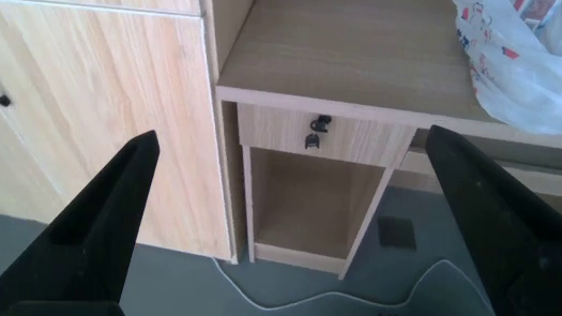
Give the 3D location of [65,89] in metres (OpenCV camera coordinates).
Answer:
(-0.384, -0.122, 0.595)

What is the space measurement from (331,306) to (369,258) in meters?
0.193

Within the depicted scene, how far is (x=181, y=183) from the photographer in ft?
2.467

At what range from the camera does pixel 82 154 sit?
74.7 centimetres

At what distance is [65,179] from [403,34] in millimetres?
844

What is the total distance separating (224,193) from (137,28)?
390 mm

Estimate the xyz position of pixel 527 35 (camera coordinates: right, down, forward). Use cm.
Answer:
(31.5, -15.7, 46.6)

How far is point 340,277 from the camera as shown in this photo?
1032 mm

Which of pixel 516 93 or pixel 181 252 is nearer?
pixel 516 93

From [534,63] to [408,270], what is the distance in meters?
0.777

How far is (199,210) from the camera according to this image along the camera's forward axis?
82.9 centimetres

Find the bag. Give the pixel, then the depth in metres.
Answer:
(530, 47), 0.457 metres

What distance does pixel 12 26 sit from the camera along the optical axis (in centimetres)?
51.0

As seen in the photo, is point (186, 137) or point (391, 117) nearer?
point (391, 117)

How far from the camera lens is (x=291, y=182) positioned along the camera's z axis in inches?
44.07

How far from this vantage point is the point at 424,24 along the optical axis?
0.668 meters

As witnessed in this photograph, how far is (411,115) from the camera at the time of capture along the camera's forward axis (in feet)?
1.680

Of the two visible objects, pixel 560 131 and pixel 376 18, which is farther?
pixel 376 18
